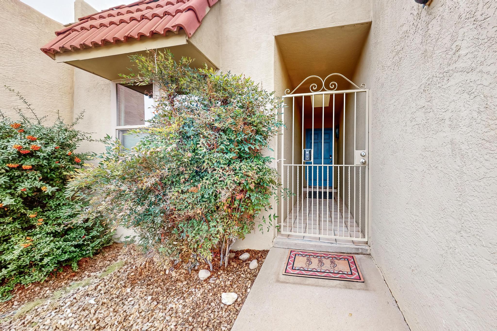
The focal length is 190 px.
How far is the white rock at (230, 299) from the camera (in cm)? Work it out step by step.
Endpoints: (221, 296), (237, 296)
Actual size ≈ 18.2 cm
Size in pixels = 237 − 221 = 16 px
Distance from the camera = focal length × actual size / size in pixels = 190 × 18.2 / 16 = 216.1 cm
